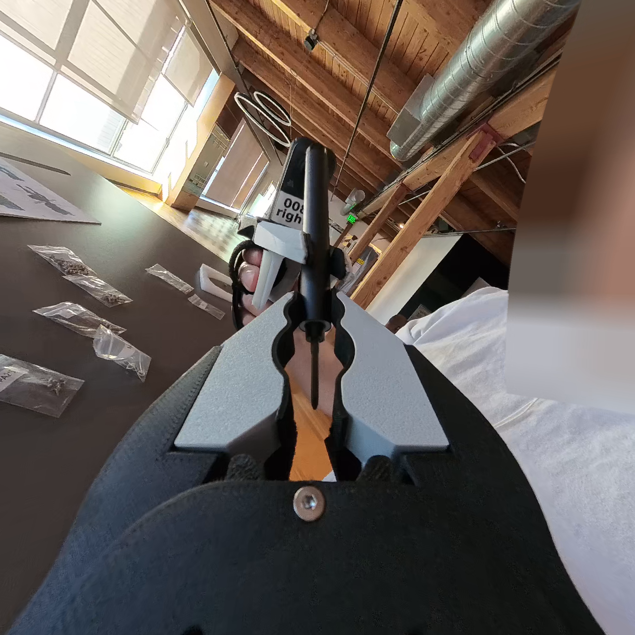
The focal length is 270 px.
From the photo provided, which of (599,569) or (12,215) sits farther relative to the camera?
(12,215)

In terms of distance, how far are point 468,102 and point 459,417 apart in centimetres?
285.3

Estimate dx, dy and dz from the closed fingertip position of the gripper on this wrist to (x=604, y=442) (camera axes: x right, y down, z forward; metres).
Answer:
(0.179, 0.092, 0.013)

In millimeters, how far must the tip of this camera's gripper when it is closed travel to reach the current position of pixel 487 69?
2434

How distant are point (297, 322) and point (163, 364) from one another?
9.44 inches

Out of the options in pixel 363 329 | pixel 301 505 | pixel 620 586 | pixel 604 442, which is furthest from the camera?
pixel 604 442

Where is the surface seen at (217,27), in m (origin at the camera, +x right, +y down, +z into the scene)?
(-1.483, -4.301, 3.949)

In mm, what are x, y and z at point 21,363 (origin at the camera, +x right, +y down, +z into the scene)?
(-229, 36, 206)

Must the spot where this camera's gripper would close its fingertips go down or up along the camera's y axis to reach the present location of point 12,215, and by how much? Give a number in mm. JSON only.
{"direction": "up", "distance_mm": 120}

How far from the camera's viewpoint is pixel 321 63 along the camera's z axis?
4.06m

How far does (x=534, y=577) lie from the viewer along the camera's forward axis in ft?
0.14

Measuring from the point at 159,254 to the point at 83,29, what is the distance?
4.86 m

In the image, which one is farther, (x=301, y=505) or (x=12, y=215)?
(x=12, y=215)

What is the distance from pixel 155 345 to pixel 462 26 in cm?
318.8

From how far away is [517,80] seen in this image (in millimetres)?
2025

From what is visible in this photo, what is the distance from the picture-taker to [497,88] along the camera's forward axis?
2.18 m

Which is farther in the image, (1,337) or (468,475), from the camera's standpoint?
(1,337)

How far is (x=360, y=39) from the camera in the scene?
3.08m

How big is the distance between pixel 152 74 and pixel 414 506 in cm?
624.8

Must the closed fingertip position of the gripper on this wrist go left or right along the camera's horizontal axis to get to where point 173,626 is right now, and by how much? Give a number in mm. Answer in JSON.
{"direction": "left", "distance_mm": 20}

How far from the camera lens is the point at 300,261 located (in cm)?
13.4

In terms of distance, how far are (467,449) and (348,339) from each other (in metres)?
0.05

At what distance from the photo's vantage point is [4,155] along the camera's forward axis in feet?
1.58

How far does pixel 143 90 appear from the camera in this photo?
4.25 metres

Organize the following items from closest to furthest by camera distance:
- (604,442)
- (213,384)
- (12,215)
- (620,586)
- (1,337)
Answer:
(213,384) → (620,586) → (604,442) → (1,337) → (12,215)

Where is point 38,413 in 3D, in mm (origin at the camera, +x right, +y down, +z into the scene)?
(-194, 67, 186)

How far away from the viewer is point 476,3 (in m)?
2.03
